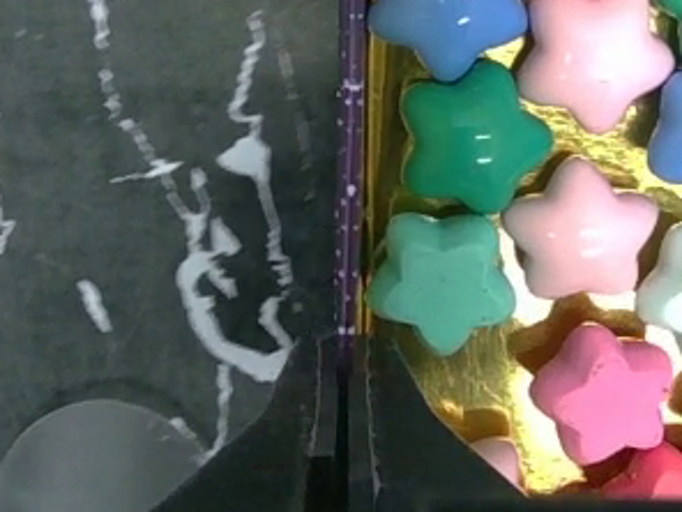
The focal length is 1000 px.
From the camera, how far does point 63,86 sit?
0.17 m

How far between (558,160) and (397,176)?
0.03 m

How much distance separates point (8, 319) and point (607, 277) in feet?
0.35

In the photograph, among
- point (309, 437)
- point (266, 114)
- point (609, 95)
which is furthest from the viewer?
point (266, 114)

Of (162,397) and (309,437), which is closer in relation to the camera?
(309,437)

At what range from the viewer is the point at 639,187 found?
0.16 m

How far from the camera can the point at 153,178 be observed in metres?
0.17

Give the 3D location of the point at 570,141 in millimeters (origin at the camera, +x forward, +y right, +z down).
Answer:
(157, 36, -18)

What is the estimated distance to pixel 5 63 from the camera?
17.0cm

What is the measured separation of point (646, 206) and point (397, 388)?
0.193 ft

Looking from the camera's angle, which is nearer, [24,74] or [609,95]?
[609,95]

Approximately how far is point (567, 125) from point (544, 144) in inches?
0.44

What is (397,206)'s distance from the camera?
0.16 metres

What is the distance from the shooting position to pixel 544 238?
6.03 inches

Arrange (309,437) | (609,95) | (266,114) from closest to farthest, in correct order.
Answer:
1. (309,437)
2. (609,95)
3. (266,114)

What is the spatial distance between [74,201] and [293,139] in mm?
40

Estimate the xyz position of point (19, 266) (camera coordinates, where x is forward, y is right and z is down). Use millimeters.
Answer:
(181, -58, 2)

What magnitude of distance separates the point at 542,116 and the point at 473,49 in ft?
0.07

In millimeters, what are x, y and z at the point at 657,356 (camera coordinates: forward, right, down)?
(160, 51, 16)

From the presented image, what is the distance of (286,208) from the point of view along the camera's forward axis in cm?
17.5

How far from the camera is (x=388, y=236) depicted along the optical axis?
6.07 inches

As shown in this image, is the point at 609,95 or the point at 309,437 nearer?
the point at 309,437

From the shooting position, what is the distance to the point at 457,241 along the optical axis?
5.94 inches
